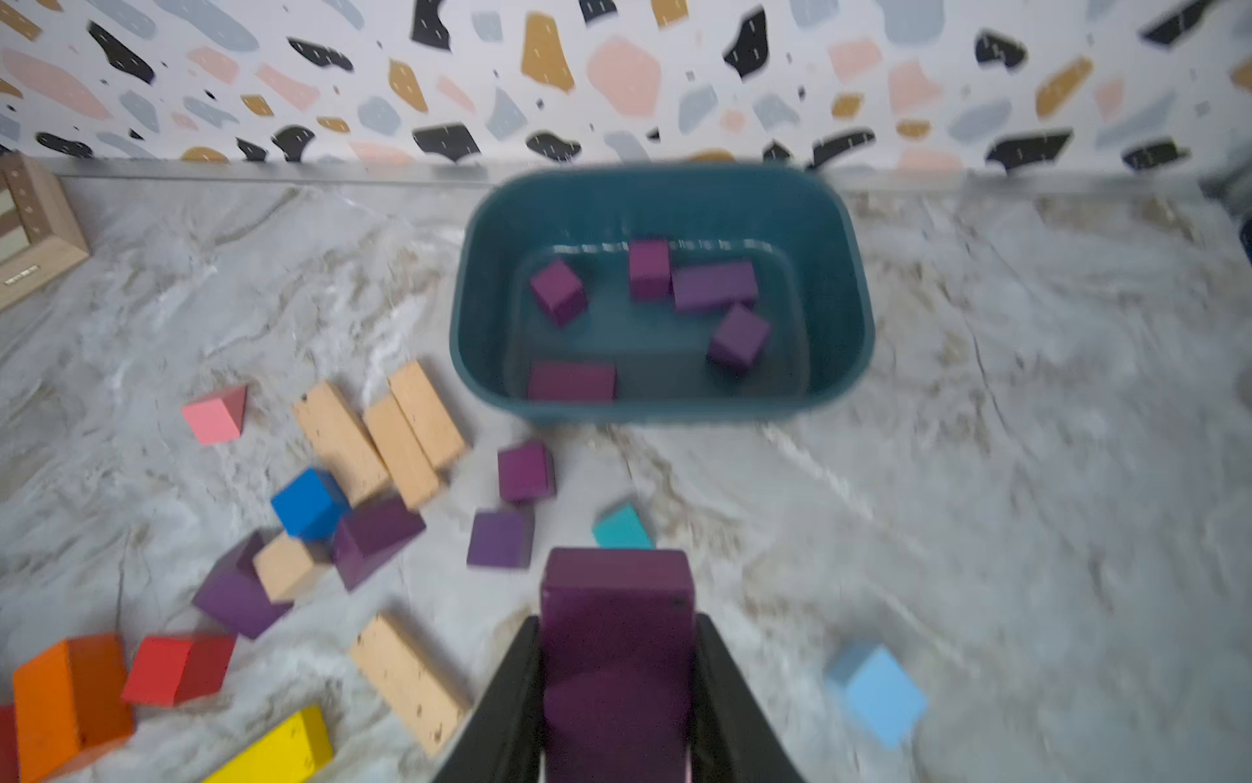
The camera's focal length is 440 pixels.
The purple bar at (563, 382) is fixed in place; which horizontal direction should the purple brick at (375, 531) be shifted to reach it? right
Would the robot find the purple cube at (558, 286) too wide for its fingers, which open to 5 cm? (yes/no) no
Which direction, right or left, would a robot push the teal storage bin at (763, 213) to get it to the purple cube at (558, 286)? left
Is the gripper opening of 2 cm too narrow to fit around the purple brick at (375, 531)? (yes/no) yes
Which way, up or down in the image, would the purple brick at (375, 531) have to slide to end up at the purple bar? up
